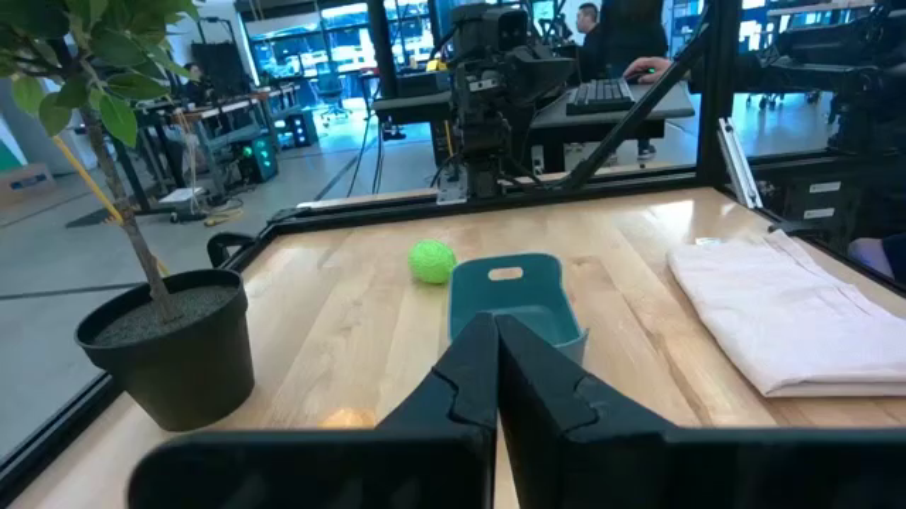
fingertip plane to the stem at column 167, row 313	231 millimeters.
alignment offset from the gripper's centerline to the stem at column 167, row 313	243 millimeters to the left; 110 millimeters down.
